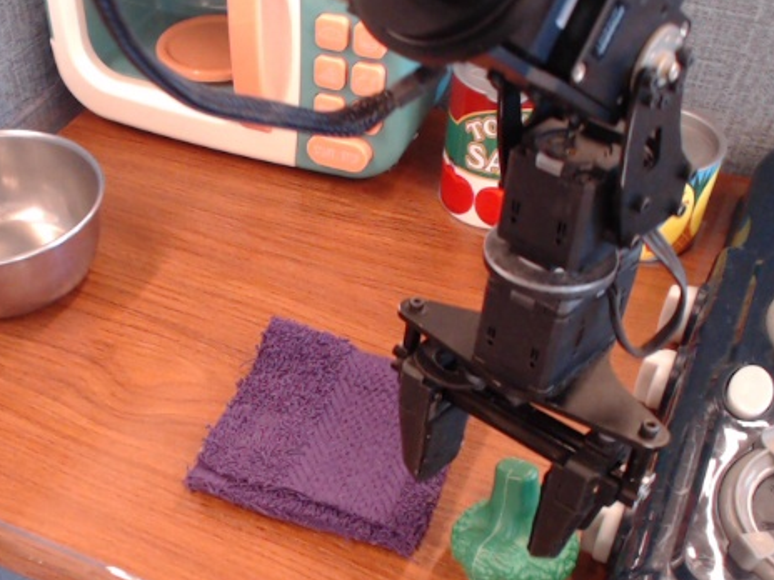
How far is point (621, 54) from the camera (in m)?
0.240
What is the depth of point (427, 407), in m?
0.360
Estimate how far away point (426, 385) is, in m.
0.356
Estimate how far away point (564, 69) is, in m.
0.234
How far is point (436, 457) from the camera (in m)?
0.386
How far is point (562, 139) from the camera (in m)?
0.290
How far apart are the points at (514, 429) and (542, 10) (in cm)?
16.1
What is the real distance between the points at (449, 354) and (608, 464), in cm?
7.0
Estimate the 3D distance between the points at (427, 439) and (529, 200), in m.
0.110
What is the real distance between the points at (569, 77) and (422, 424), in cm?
15.8
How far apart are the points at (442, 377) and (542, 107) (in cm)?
10.1
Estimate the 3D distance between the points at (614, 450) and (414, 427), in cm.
7.6
